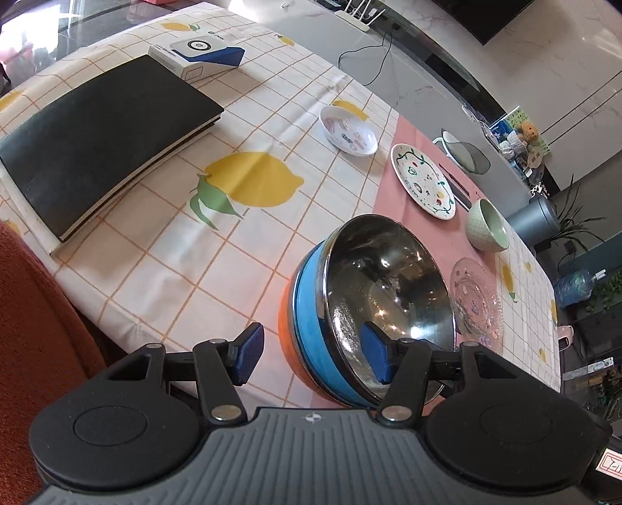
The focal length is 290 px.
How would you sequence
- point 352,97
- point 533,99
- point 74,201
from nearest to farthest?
point 74,201 → point 352,97 → point 533,99

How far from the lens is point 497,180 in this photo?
1.408 metres

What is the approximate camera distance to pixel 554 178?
1401 mm

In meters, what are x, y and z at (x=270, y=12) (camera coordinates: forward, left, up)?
(1.097, 0.216, 1.295)

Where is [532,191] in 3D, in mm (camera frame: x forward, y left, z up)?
(1392, -1376, 426)

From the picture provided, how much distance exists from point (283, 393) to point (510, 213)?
188.2 centimetres

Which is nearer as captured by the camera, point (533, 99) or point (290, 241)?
point (290, 241)

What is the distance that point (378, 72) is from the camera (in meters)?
1.222

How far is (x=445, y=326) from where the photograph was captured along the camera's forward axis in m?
0.193

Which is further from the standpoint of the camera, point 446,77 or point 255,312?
point 446,77

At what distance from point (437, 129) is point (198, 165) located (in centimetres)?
148.1

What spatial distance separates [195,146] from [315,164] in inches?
5.32

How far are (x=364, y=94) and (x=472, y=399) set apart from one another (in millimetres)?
537

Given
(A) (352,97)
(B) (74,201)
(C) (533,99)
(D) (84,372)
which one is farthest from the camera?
(C) (533,99)

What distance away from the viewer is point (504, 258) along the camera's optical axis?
0.496 m

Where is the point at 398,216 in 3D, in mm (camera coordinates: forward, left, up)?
(354, -109, 55)

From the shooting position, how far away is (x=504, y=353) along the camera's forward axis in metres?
0.373

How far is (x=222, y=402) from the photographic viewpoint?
6.4cm

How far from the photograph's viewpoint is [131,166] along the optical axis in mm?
184

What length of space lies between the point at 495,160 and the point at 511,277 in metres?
1.209

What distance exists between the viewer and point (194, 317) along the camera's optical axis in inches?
7.52

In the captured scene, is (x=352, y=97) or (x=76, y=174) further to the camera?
(x=352, y=97)

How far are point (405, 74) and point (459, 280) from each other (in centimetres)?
127.9
